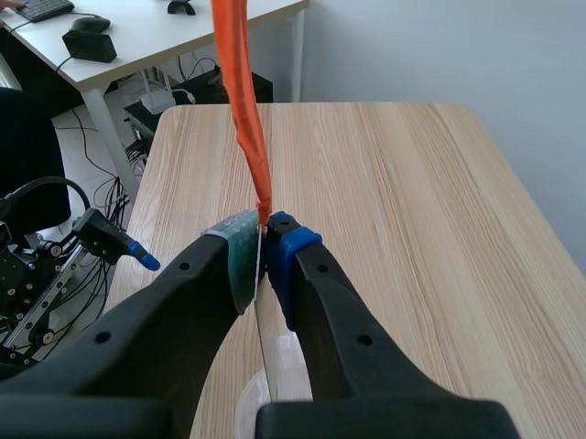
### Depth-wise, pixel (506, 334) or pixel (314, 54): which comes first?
pixel (506, 334)

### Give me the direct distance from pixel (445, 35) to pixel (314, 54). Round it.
about 22 inches

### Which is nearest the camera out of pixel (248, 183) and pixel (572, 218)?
pixel (248, 183)

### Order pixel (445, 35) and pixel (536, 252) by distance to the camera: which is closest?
pixel (536, 252)

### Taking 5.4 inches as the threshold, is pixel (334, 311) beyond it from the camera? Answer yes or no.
no

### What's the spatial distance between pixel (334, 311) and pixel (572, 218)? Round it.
about 41 inches

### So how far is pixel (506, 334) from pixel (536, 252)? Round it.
about 6 inches

